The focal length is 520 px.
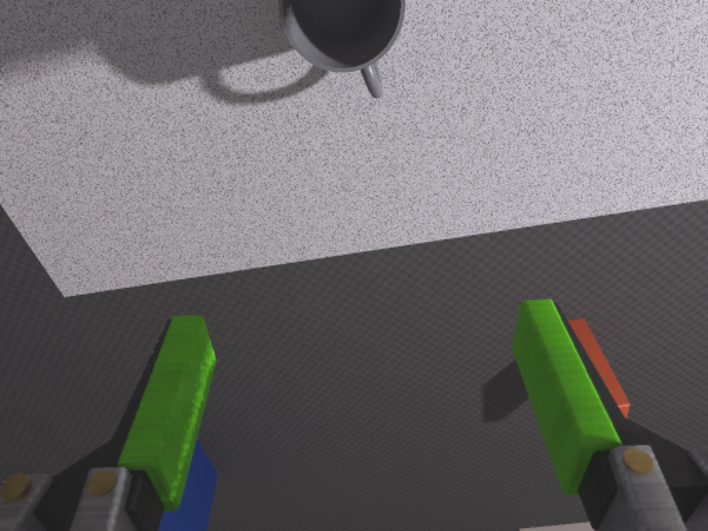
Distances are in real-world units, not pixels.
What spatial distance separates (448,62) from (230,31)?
18.8 cm

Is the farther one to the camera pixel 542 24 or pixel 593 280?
pixel 593 280

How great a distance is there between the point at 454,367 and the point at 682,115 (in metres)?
1.622

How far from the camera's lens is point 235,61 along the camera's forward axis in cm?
44.7

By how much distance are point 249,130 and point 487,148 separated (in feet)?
0.749

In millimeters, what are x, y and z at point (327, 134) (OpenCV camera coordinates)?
(-26, -124, 489)

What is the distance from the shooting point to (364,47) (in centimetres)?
38.3

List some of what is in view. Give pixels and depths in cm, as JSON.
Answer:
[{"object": "mug", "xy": [343, 33], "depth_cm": 43.0}]

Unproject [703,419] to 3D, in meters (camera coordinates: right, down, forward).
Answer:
(1.518, 0.670, 2.248)

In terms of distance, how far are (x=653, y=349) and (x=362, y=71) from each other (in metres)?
2.013

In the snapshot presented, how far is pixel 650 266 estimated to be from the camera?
1.723 metres

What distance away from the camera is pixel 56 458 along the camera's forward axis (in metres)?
2.342

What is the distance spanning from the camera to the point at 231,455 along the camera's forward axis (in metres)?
2.353

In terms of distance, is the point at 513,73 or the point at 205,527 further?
the point at 205,527

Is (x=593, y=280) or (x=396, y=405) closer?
(x=593, y=280)

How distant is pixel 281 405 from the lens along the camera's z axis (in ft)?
7.020

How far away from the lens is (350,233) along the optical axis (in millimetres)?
558

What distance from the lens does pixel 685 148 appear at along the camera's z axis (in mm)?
504
